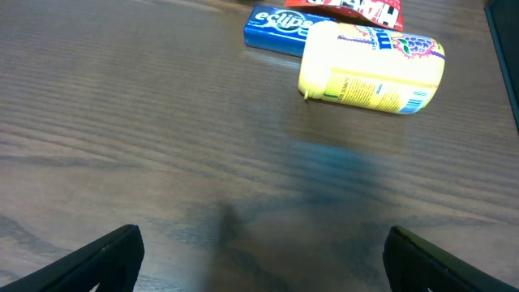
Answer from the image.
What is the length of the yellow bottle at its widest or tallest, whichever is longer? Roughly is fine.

0.09 m.

